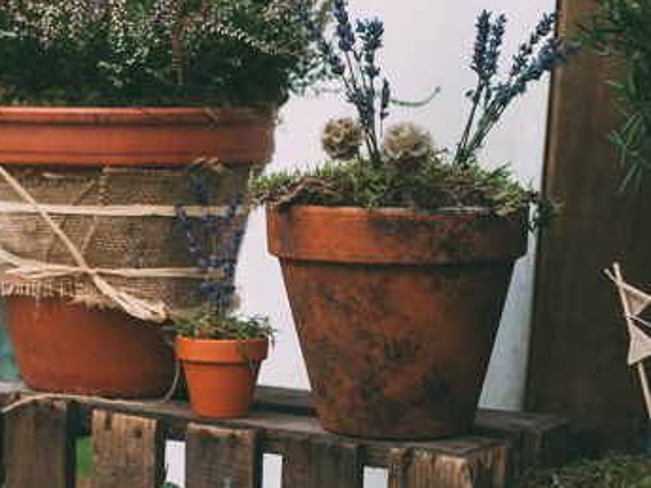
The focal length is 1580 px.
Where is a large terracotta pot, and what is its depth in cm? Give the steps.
Pixel: (84, 148)
Edges: (72, 390), (122, 110)
Size in the image = sqrt((122 - 72)**2 + (390 - 110)**2) = 284 px
Physical size ~ 19.5 cm
Distance from the camera = focal length * physical size / size in the image = 1580 * 19.5 / 284 = 108.5 cm
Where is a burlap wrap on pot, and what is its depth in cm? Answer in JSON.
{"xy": [95, 233], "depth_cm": 106.8}
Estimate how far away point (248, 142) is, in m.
1.114
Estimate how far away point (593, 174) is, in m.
1.092
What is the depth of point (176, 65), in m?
1.057
